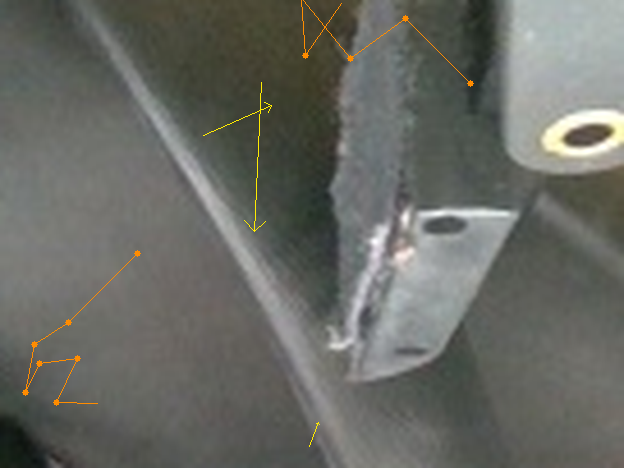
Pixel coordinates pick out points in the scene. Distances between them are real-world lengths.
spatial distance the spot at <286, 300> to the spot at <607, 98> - 3.9 centimeters.
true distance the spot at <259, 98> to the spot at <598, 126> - 3.4 centimeters.
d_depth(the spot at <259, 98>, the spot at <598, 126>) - 2.3 centimeters.
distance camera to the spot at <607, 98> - 6.6 centimeters.
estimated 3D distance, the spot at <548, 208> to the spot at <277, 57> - 4.2 centimeters.
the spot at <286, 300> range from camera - 9.5 centimeters.
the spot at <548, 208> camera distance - 12.1 centimeters.
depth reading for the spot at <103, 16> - 8.7 centimeters.
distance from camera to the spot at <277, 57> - 9.5 centimeters.
